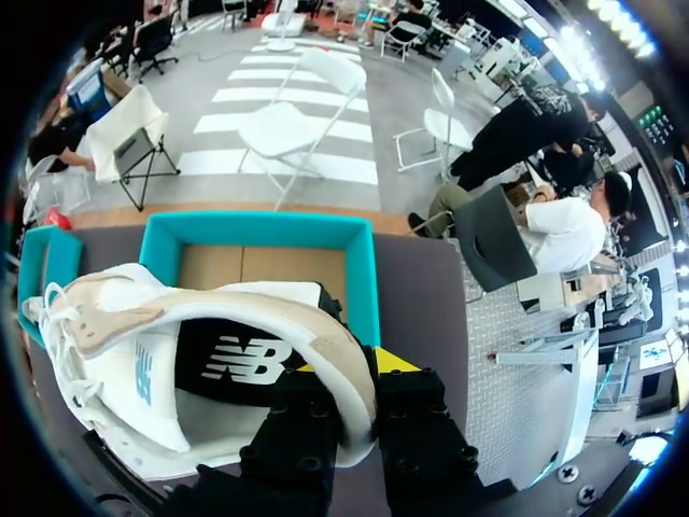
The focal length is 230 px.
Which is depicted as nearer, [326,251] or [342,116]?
[326,251]

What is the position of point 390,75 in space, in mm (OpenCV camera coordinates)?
(391, -2429, 2152)

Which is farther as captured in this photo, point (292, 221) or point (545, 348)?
point (545, 348)

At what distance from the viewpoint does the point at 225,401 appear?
9.8 cm

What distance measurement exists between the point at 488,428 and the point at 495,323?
0.934 meters

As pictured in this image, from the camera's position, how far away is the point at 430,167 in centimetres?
179.0

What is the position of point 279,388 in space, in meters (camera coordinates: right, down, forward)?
(-0.031, 0.047, 0.073)

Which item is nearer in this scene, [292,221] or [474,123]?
[292,221]

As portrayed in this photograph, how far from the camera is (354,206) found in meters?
1.458

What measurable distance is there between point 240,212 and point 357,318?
0.835ft

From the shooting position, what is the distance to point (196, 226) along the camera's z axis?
302 mm

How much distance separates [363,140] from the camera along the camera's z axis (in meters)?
1.635

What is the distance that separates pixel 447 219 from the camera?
45.85 inches

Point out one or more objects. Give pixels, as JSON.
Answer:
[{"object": "white sneaker", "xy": [141, 377]}]

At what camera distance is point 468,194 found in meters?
1.025

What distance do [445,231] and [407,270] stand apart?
0.891 meters

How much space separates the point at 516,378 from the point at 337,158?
2407 millimetres

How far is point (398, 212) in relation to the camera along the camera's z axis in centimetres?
156.1
